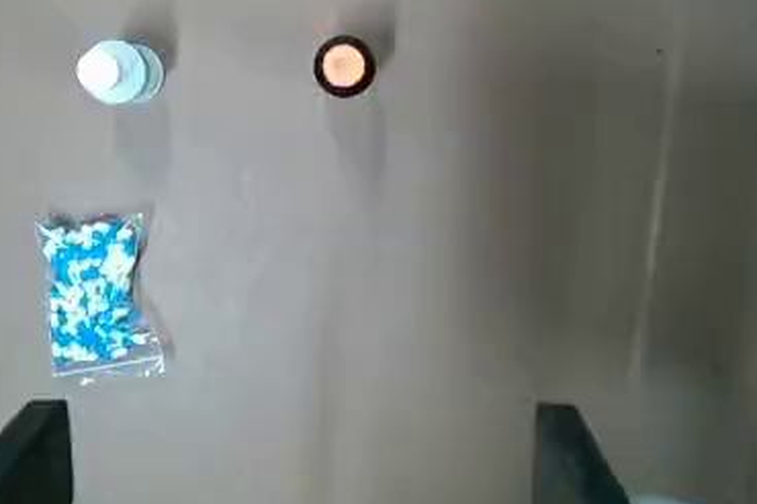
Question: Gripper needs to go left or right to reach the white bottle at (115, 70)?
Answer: Hmm, left.

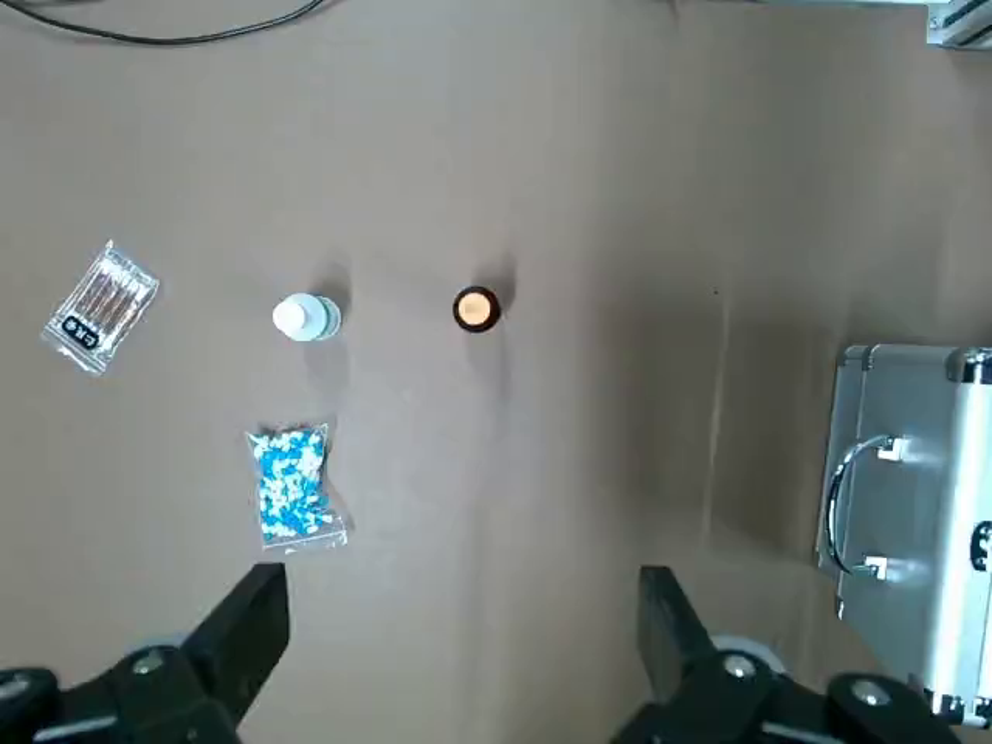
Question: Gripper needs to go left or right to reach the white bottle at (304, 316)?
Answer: Hmm, left.

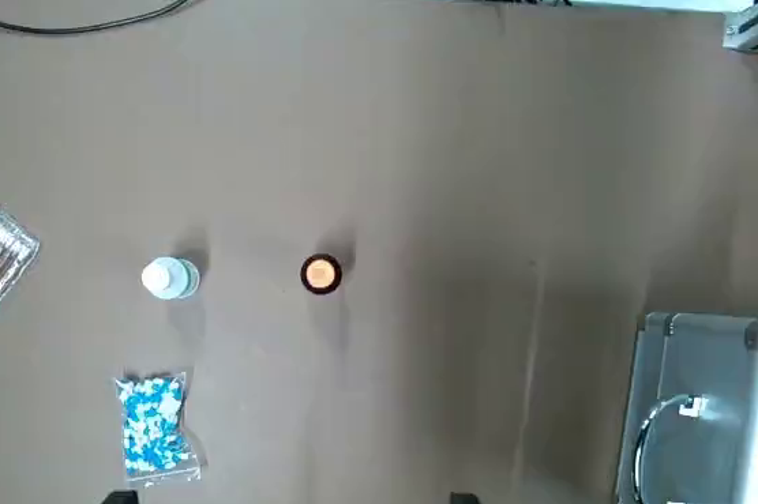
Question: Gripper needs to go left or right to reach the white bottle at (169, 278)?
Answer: Hmm, left.

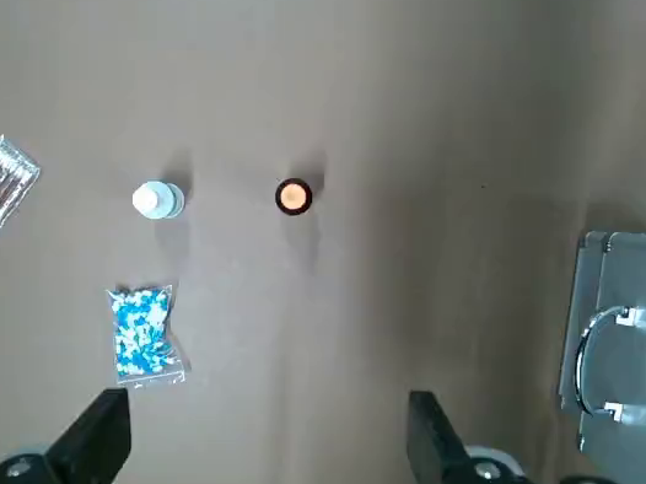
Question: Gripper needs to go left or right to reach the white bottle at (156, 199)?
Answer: Hmm, left.

